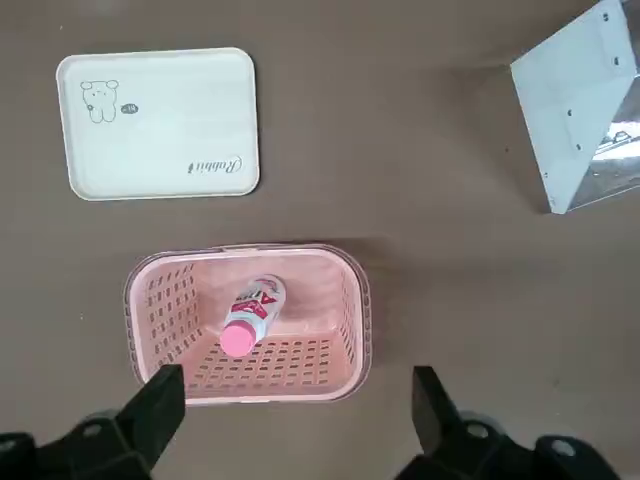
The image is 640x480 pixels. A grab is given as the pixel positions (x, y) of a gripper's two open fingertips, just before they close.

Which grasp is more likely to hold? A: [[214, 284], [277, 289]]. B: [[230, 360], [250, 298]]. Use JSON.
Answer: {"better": "B", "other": "misses"}

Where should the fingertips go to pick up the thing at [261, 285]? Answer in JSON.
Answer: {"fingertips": [[213, 333], [274, 327]]}

